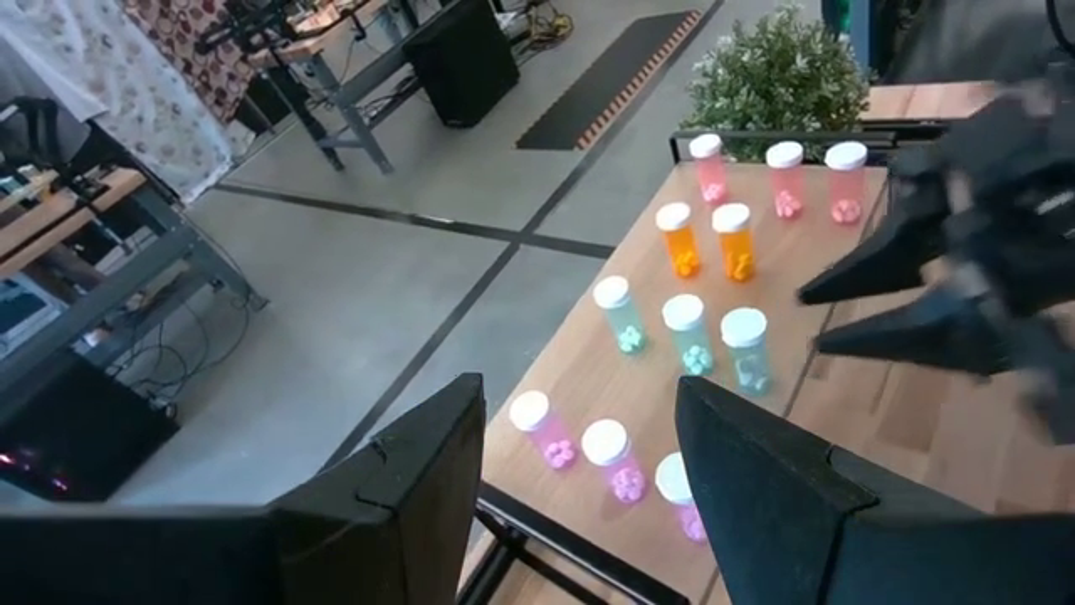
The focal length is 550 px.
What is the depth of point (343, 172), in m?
3.688
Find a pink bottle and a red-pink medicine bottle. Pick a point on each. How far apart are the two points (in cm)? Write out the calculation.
Pink bottle: at (607, 444), depth ≈ 30.9 cm
Red-pink medicine bottle: at (845, 157), depth ≈ 40.3 cm
Difference in the image plane ≈ 26.8 cm
Depth difference = 40.3 - 30.9 = 9.4 cm
Total distance = sqrt(difference in the image plane^2 + depth difference^2) = sqrt(26.8^2 + 9.4^2) = 28.4 cm
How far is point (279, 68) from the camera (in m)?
3.488
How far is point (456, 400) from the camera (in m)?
0.091
